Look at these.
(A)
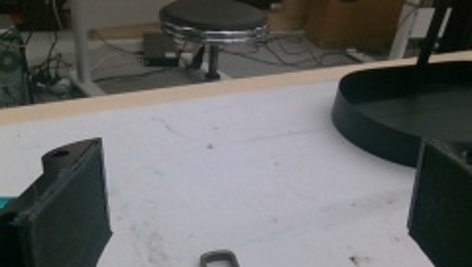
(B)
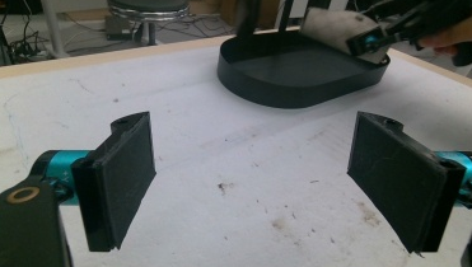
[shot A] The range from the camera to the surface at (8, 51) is 1.45 m.
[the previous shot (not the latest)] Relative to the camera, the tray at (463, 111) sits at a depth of 0.49 m.
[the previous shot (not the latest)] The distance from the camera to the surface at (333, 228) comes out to 0.29 m.
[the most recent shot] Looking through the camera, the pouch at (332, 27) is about 0.37 m away.
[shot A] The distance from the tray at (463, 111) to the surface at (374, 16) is 2.45 m.
